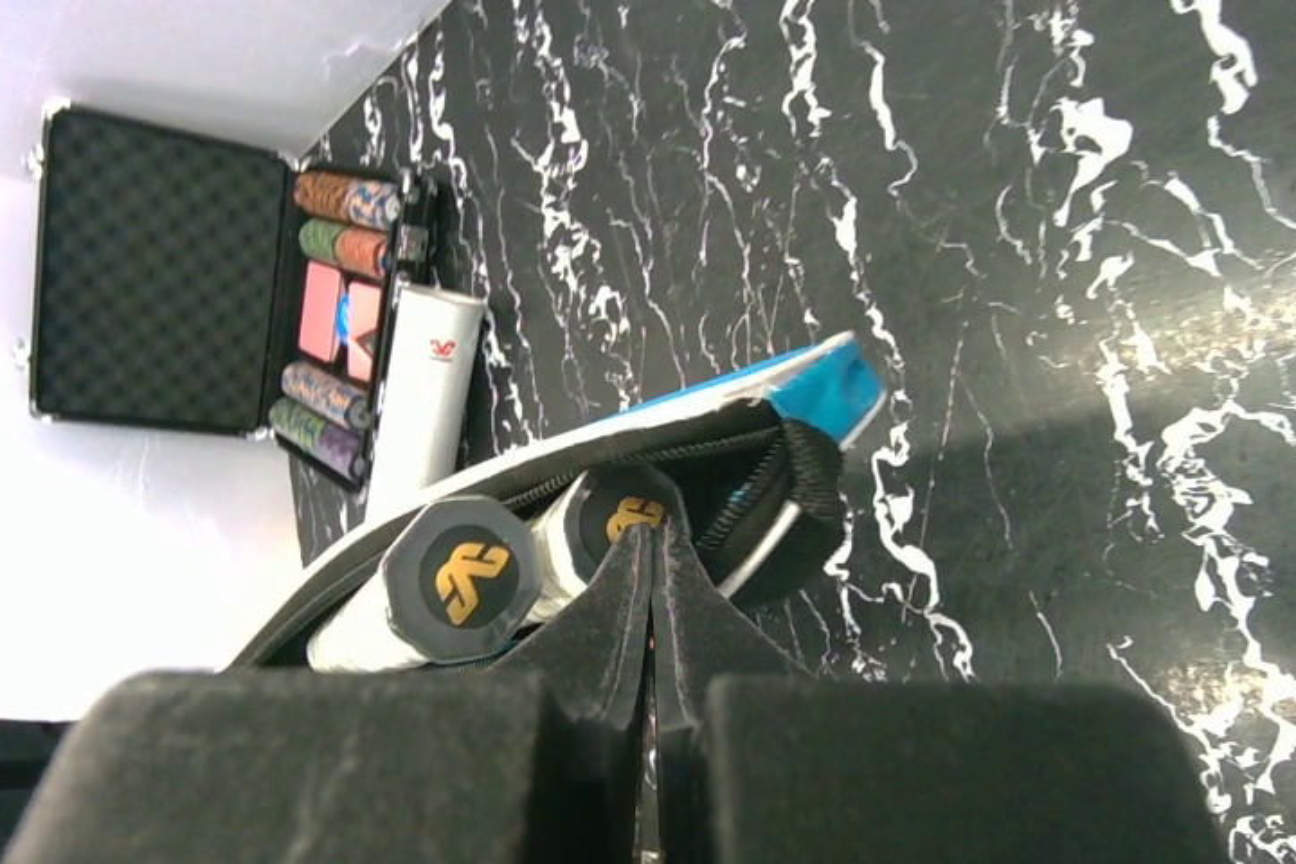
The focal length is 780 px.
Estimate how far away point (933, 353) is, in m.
0.401
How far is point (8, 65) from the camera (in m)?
0.661
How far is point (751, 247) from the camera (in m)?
0.473
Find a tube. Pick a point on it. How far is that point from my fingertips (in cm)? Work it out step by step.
Where the fingertips would meet: pixel (653, 544), depth ≈ 14.9 cm
Tube: pixel (423, 382), depth ≈ 61.2 cm
Ahead = object depth − fingertip depth = 61.2 − 14.9 = 46.3 cm
Right of the fingertips ≈ -18.5 cm
Down from the fingertips ≈ -6.5 cm
Straight-line distance = √(ahead² + right² + down²) = √(46.3² + (-18.5)² + (-6.5)²) = 50.3 cm
